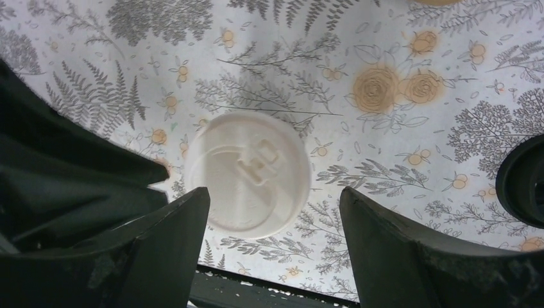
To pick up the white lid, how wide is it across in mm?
85

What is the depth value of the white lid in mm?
178

